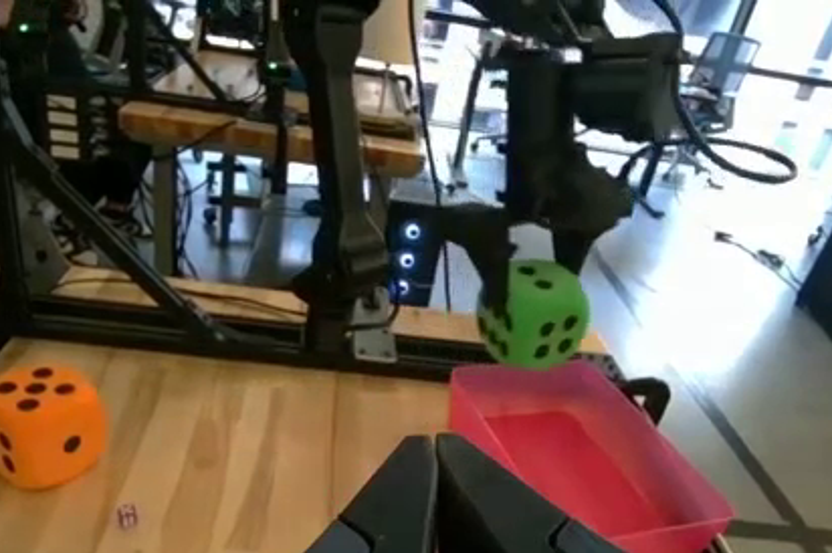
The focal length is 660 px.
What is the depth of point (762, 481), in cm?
212.3
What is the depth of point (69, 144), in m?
1.715
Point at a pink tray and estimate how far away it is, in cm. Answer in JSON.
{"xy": [552, 422], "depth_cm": 77.5}
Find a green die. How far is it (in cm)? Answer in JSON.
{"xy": [534, 336], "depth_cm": 57.7}
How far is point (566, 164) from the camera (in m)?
0.523
